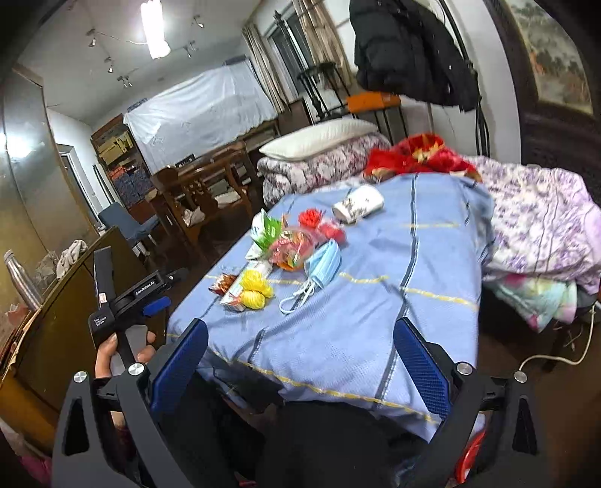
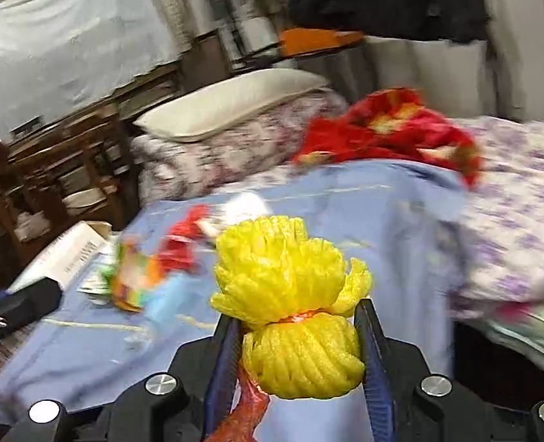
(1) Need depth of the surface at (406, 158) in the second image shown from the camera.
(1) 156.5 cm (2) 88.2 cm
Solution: (2) 88.2 cm
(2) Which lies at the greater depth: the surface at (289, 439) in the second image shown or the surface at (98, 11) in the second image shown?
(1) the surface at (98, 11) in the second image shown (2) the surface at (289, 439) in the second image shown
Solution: (1) the surface at (98, 11) in the second image shown
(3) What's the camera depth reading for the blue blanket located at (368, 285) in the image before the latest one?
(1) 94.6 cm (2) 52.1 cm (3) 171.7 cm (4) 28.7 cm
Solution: (4) 28.7 cm
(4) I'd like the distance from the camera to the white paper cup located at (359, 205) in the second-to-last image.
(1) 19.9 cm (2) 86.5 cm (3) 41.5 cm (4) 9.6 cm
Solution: (3) 41.5 cm
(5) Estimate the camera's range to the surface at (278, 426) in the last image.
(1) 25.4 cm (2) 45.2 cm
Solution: (1) 25.4 cm
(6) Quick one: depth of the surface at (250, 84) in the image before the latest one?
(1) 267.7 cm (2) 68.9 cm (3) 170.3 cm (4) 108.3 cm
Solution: (1) 267.7 cm
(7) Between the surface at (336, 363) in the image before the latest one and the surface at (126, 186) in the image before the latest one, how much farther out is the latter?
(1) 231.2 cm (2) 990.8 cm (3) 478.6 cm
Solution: (1) 231.2 cm
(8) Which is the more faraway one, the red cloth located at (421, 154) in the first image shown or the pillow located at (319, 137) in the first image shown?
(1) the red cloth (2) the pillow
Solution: (2) the pillow
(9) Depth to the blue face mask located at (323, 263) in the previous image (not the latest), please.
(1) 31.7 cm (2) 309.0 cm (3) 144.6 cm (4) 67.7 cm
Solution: (1) 31.7 cm
